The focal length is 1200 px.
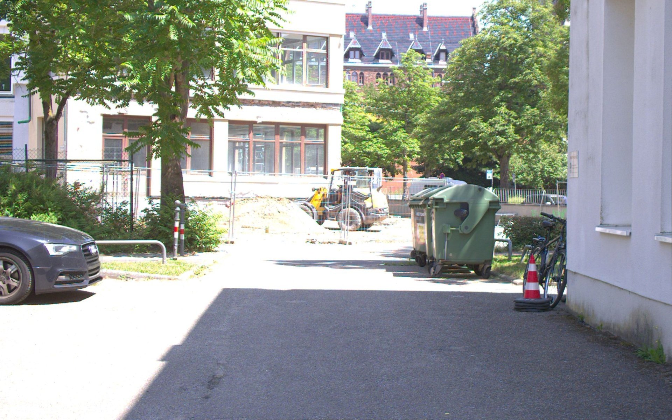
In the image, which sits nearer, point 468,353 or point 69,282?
point 468,353

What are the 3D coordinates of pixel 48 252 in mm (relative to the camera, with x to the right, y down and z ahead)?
(-3225, 522, 13576)

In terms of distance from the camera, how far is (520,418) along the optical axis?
754 cm

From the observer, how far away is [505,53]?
69183 mm

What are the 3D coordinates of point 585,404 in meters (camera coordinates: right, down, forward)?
(1.68, 1.32, 8.02)

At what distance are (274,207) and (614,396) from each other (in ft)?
120

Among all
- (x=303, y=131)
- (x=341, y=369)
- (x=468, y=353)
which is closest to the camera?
(x=341, y=369)

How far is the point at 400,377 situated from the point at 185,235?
42.5ft

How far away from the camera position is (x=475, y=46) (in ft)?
215

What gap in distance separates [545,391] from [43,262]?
22.6ft

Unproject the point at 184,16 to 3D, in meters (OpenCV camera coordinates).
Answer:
(-2.79, -3.52, 22.39)

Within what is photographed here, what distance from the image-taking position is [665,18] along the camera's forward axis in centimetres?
1002

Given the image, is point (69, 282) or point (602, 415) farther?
point (69, 282)

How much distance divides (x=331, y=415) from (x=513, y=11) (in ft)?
201

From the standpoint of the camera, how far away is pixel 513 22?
2563 inches

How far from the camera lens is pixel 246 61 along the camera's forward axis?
73.3 ft

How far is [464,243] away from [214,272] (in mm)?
3950

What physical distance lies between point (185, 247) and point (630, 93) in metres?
14.2

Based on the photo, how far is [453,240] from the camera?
18473 mm

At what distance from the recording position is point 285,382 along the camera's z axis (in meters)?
8.97

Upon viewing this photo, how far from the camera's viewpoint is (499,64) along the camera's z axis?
6567 centimetres

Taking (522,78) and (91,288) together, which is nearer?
(91,288)

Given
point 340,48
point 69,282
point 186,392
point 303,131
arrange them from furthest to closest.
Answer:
1. point 303,131
2. point 340,48
3. point 69,282
4. point 186,392
